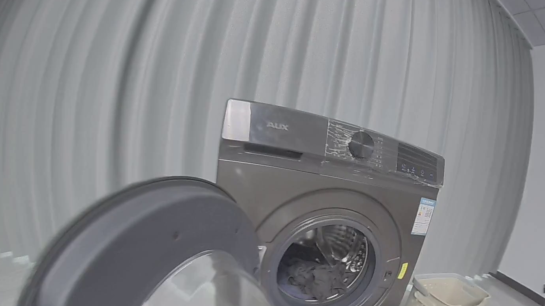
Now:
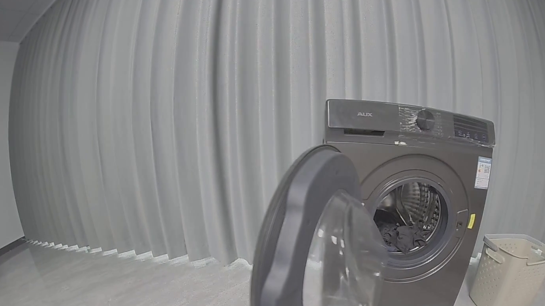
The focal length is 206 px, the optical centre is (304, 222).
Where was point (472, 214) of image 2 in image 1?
[405, 263]
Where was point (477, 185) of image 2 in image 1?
[415, 230]
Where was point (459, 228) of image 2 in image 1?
[388, 278]
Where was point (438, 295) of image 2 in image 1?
out of view
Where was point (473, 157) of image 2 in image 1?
[415, 198]
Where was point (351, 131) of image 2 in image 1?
[255, 148]
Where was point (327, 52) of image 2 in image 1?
[266, 49]
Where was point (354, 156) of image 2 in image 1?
[255, 183]
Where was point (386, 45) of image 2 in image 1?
[335, 53]
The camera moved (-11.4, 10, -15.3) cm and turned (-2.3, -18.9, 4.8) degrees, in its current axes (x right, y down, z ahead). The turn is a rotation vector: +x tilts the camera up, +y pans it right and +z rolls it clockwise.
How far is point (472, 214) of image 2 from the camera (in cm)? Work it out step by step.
Same point in image 1: (405, 263)
Lens distortion: too large to triangulate
Estimated depth: about 61.6 cm
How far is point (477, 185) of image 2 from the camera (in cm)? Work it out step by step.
Same point in image 1: (415, 230)
Lens distortion: too large to triangulate
Estimated depth: about 58.0 cm
